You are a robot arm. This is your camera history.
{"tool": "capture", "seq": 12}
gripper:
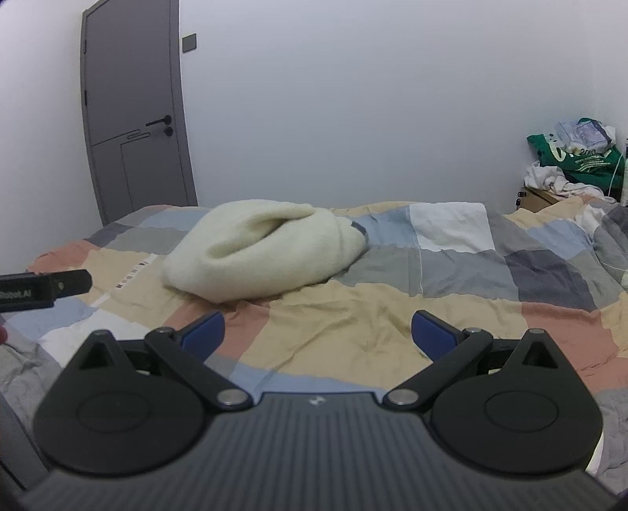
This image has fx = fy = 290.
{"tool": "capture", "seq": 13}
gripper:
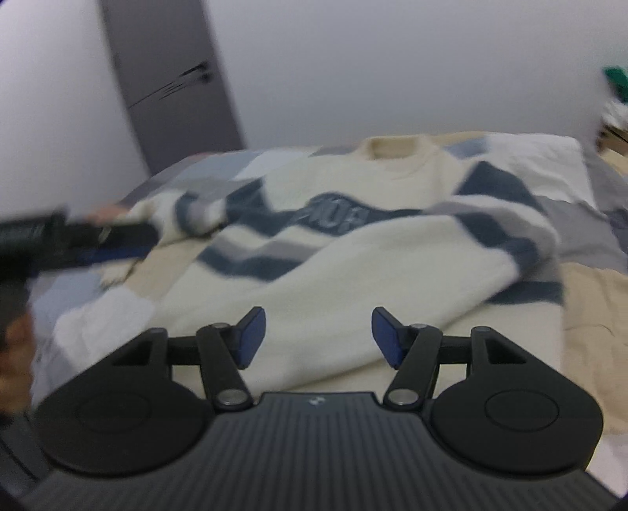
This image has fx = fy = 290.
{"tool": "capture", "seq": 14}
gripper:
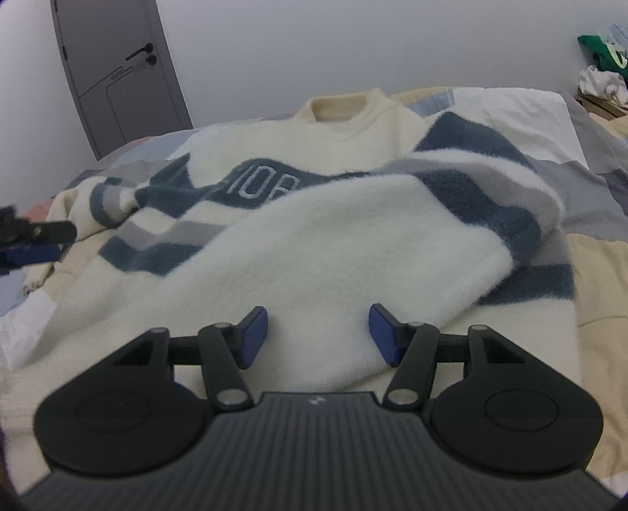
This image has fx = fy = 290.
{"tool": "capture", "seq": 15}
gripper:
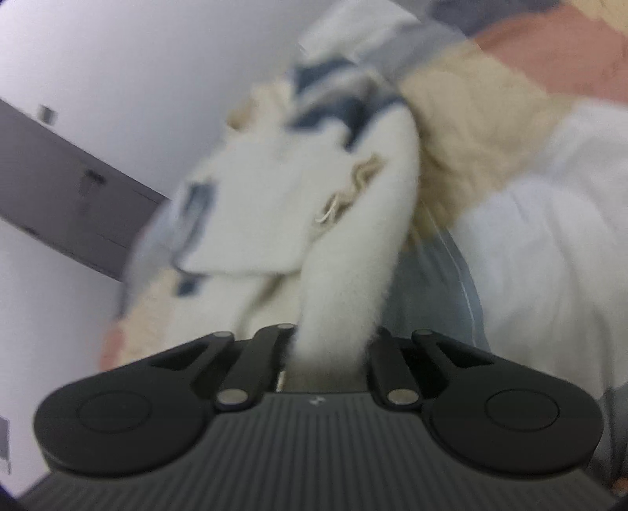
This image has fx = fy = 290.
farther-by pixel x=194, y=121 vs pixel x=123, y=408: 109.5 cm.
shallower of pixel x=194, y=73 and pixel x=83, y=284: Pixel x=194, y=73.
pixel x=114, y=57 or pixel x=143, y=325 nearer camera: Pixel x=143, y=325.
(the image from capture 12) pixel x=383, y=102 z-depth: 112.2 cm.
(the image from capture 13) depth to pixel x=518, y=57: 71.0 cm.
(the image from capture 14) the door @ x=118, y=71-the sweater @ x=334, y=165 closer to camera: The sweater.
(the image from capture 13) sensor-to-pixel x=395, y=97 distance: 101.9 cm.
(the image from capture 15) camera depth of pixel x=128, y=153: 115.3 cm.
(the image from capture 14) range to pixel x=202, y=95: 110.4 cm.
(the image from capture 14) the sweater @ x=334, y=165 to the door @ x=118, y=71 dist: 150.8 cm.
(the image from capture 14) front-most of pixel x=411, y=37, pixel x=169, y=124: Pixel x=411, y=37.
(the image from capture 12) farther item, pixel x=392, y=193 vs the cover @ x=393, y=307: Pixel x=392, y=193.
